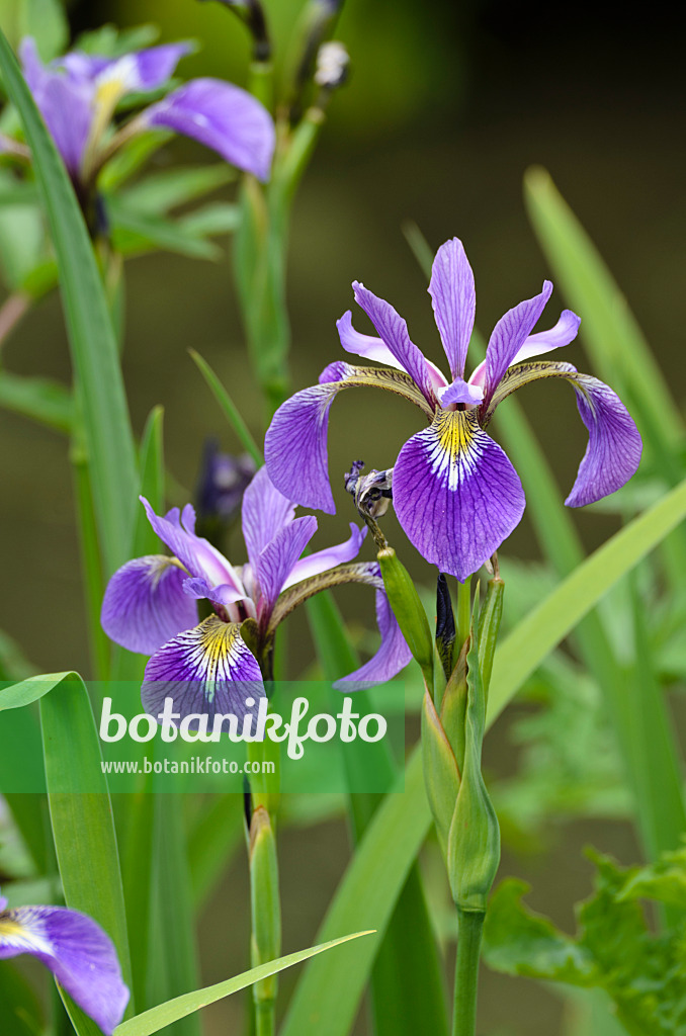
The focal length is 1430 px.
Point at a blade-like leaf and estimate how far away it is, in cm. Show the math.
Location: (83, 810)
Edge pixels: (58, 683), (130, 984)
Span in pixels = sqrt((130 - 58)^2 + (984 - 683)^2) = 309 px
Real span ≈ 6.8 cm
Distance = focal length * real span / span in pixels = 1430 * 6.8 / 309 = 31.5 cm
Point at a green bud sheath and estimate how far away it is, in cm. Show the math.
Location: (473, 808)
Edge pixels: (473, 628), (473, 910)
Span in pixels = 910 - 628 = 282 px
Real span ≈ 6.0 cm
Distance = focal length * real span / span in pixels = 1430 * 6.0 / 282 = 30.4 cm
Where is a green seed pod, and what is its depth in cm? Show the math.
Location: (409, 611)
Edge pixels: (384, 547), (432, 692)
Span in pixels = sqrt((432 - 384)^2 + (692 - 547)^2) = 153 px
Real span ≈ 3.2 cm
Distance = focal length * real span / span in pixels = 1430 * 3.2 / 153 = 29.9 cm
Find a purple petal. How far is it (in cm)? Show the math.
Location: (455, 493)
Edge pixels: (444, 411), (465, 578)
Span in pixels = sqrt((465 - 444)^2 + (578 - 411)^2) = 168 px
Real span ≈ 3.4 cm
Distance = focal length * real span / span in pixels = 1430 * 3.4 / 168 = 28.9 cm
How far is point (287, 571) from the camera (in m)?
0.327
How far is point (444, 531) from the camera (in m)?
0.284
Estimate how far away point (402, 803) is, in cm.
36.7
